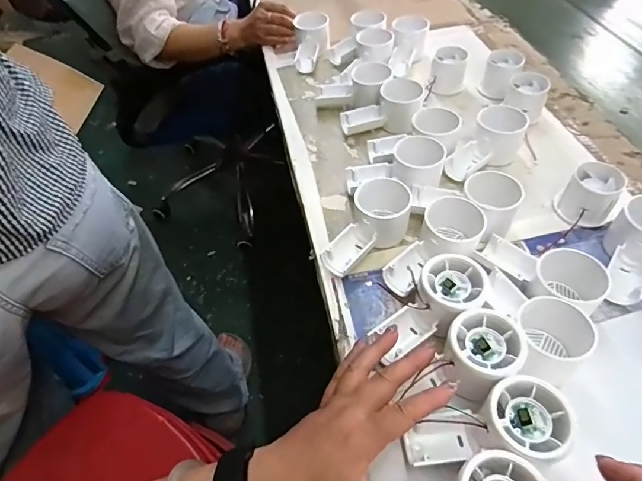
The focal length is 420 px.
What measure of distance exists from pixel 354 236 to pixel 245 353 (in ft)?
2.60

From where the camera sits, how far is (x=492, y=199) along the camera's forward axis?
0.44 m

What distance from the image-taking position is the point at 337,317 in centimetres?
41.7

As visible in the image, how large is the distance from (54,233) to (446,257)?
0.42m

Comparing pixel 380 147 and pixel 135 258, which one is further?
pixel 135 258

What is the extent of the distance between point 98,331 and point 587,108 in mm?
826

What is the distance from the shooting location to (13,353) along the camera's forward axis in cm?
52.0

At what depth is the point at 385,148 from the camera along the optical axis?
1.804 feet

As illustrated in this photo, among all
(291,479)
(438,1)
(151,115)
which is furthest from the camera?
(151,115)

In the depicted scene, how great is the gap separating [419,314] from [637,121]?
47.8 centimetres

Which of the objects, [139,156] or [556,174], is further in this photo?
[139,156]

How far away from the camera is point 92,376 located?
1111mm

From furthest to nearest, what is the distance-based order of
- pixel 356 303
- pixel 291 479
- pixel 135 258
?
pixel 135 258 > pixel 356 303 > pixel 291 479

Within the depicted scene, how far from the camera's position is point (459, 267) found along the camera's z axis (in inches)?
15.30

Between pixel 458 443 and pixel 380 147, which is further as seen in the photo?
pixel 380 147

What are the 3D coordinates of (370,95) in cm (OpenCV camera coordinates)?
(6.9, -20.4, 59.6)

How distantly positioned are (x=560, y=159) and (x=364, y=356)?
381 millimetres

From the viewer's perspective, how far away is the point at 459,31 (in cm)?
76.3

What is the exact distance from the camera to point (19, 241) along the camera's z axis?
0.43 m

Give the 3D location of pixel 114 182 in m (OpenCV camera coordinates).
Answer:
(-0.804, -0.227, 1.650)

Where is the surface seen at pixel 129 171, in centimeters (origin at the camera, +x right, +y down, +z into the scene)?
(-75.9, -27.4, 168.4)

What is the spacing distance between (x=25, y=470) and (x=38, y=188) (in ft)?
1.42

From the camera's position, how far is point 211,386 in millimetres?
912
